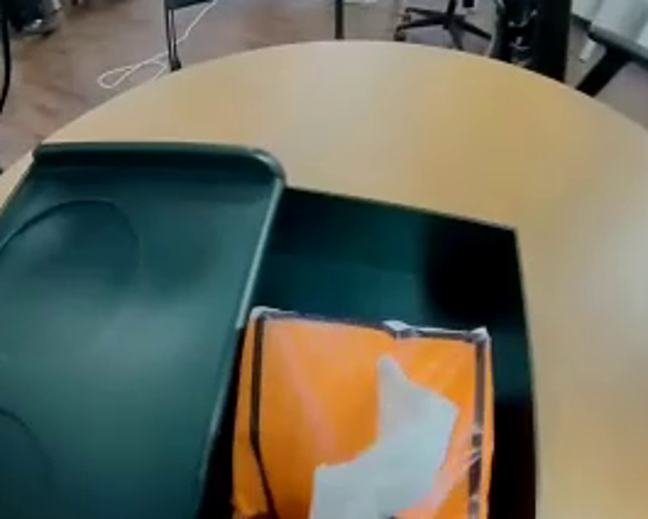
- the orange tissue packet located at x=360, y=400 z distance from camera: 108 millimeters
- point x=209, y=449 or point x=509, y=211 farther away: point x=509, y=211
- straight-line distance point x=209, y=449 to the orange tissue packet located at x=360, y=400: 52 millimeters
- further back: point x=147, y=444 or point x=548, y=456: point x=548, y=456
